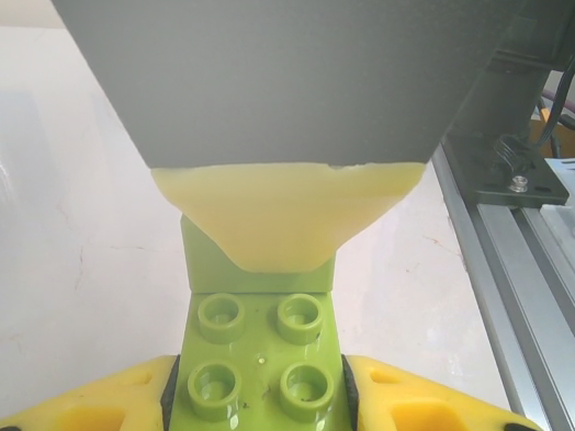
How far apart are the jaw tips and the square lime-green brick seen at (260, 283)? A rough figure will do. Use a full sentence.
The distance separating the square lime-green brick seen at (260, 283) from the fingertips is 21 mm.
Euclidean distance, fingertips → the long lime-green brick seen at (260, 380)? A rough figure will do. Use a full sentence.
The long lime-green brick seen at (260, 380) sits 17 mm from the gripper's fingertips.
